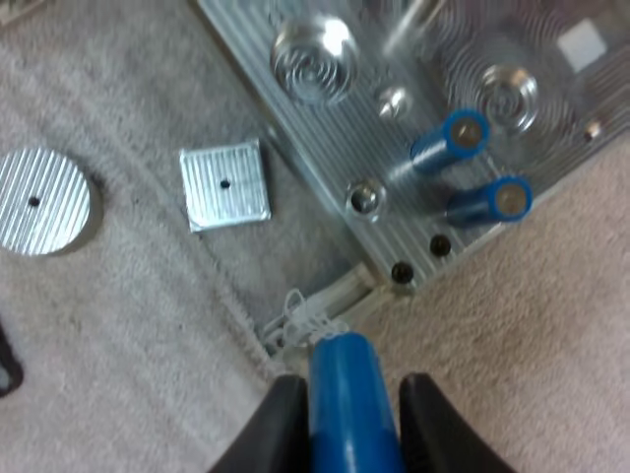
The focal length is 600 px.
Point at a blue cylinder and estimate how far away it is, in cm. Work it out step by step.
Location: (504, 201)
Edge pixels: (487, 185), (491, 223)
Size in pixels = √((491 − 487)² + (223 − 185)²) = 38 px
Actual size ≈ 1.5 cm
Depth = focal length × actual size ÷ size in pixels = 600 × 1.5 ÷ 38 = 23.7 cm
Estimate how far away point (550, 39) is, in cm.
28.8
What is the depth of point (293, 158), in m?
0.281
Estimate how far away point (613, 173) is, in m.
0.353
